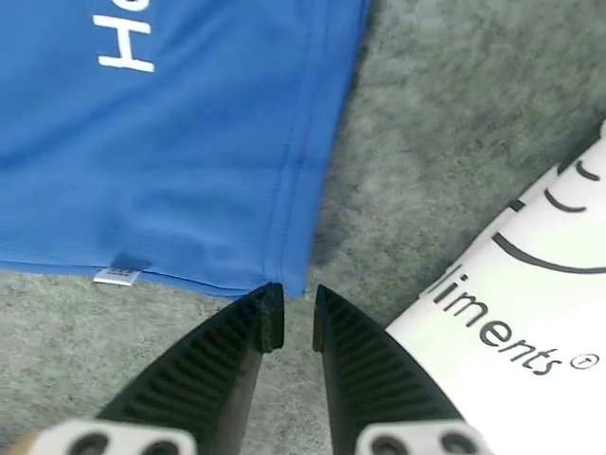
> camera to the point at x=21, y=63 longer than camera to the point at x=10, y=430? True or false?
False
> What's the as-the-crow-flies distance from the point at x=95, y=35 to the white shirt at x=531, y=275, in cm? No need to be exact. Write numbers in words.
Nineteen centimetres
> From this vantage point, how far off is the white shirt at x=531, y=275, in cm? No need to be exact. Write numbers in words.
Eighteen centimetres
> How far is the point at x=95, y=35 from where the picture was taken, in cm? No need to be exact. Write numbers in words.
Sixteen centimetres
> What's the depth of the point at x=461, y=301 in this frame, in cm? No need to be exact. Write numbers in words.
Eighteen centimetres
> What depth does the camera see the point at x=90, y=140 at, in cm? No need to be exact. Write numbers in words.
Eighteen centimetres
